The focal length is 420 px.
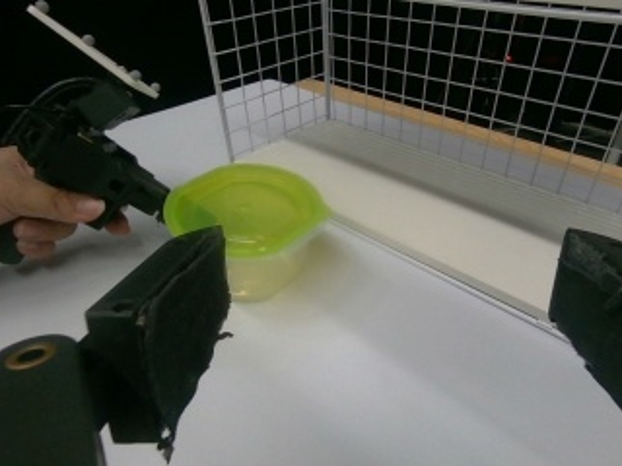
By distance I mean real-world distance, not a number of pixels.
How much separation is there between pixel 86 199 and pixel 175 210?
58 millimetres

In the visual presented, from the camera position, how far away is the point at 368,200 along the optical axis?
38.3 cm

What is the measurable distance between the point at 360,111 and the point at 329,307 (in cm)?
35.5

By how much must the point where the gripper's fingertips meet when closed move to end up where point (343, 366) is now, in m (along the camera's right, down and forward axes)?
(0.002, 0.076, 0.149)

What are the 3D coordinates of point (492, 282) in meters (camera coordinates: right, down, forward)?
(0.129, 0.035, 0.289)

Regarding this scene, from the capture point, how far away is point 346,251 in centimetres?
35.0

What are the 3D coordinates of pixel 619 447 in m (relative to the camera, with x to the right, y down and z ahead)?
(0.161, 0.112, 0.206)

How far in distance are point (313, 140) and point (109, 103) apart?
238 millimetres

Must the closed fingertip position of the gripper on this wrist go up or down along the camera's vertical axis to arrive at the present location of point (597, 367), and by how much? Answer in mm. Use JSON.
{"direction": "down", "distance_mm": 20}

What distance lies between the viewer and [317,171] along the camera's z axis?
1.410 feet

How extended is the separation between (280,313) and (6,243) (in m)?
0.202

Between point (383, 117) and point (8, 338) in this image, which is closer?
point (8, 338)

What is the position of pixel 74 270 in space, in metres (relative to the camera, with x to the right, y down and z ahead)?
(-0.185, 0.030, 0.348)

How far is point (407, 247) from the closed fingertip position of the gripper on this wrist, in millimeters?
225

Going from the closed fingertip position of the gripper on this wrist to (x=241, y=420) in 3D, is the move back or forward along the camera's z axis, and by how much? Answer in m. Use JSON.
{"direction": "forward", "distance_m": 0.125}

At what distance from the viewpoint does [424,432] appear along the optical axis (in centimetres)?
22.2

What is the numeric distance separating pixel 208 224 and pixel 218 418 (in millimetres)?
146

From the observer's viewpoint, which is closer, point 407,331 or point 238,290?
point 407,331

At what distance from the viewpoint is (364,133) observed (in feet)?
1.652

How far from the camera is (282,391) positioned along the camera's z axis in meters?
0.249

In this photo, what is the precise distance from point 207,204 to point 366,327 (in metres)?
0.153

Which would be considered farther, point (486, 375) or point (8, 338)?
point (8, 338)

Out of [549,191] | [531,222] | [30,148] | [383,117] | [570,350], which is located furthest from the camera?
[383,117]

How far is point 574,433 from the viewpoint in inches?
8.40

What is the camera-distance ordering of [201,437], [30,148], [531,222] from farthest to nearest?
[531,222], [30,148], [201,437]

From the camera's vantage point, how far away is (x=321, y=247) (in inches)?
13.97

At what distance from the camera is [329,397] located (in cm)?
24.4
